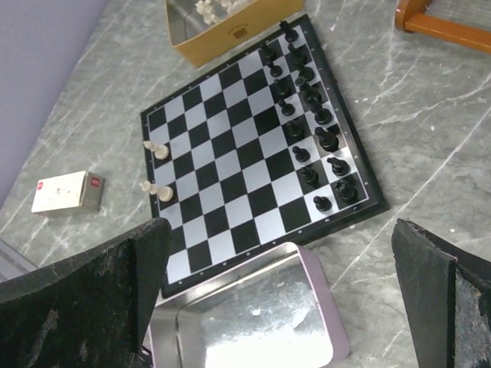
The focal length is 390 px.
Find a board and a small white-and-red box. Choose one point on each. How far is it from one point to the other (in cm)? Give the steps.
Board: at (254, 160), depth ≈ 46.0 cm
Small white-and-red box: at (68, 190), depth ≈ 56.1 cm
Gap across the image ≈ 28.6 cm
Depth gap = 56.1 - 46.0 = 10.1 cm
Straight-line distance = √(gap across the image² + depth gap²) = √(28.6² + 10.1²) = 30.3 cm
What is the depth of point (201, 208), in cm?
47.1
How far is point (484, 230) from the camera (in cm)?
35.0
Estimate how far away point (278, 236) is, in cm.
41.7
